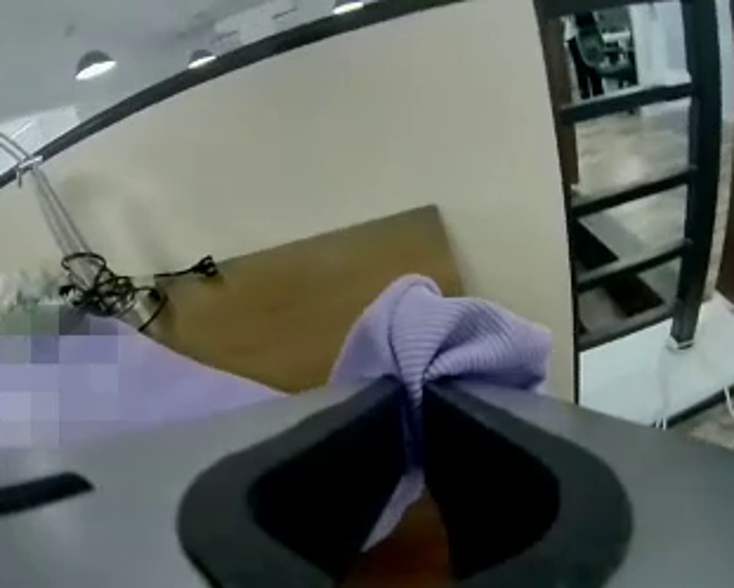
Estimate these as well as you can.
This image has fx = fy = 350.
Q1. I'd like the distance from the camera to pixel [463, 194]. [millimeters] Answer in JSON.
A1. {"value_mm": 462}

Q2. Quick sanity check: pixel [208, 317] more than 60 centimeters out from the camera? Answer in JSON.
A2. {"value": false}

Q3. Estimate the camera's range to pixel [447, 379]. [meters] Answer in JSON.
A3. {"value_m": 0.110}

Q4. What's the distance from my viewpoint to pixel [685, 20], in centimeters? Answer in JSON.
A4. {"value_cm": 34.6}

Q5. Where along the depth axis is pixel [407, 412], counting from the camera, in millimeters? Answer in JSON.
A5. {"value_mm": 113}

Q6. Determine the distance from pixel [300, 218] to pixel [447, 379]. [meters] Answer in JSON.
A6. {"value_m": 0.427}

